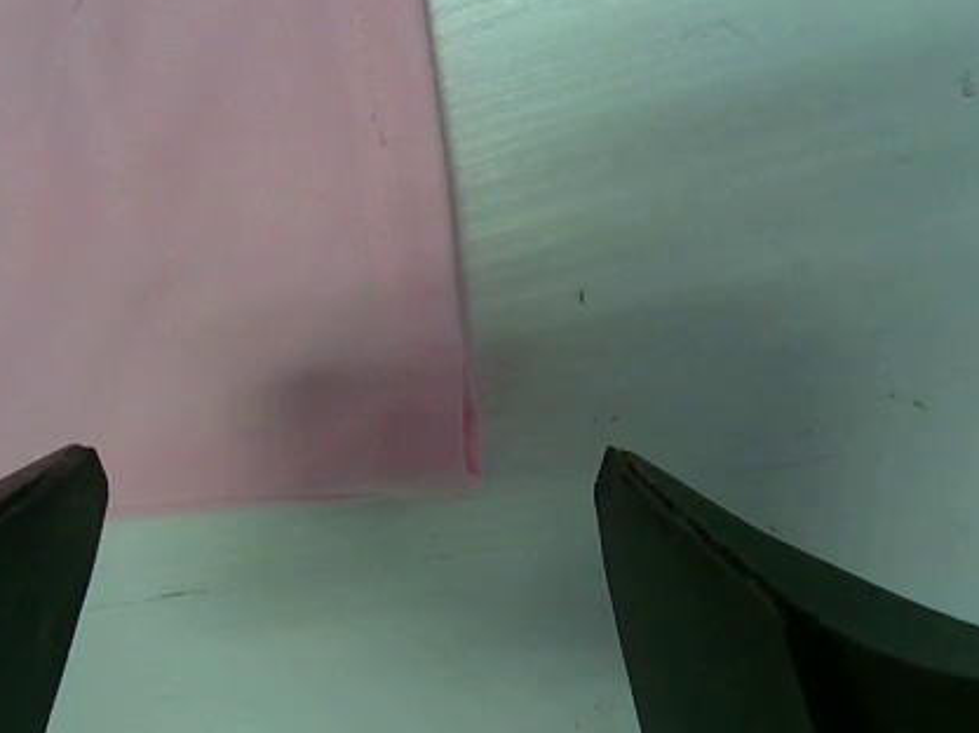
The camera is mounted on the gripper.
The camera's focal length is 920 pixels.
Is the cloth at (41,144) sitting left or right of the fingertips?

Left.

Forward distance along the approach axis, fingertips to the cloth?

0.076 m.

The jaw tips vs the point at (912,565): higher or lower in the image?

Higher.

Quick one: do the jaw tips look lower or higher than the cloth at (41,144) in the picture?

Lower.

